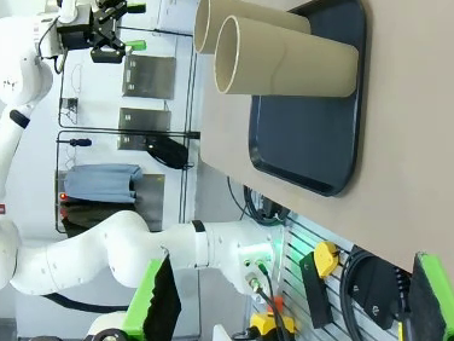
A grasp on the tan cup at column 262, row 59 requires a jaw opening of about 7.2 centimeters.
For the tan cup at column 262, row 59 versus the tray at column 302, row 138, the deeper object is the tray.
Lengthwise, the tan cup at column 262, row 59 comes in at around 16.7 centimeters.
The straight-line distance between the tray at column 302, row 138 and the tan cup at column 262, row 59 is 21.4 centimeters.
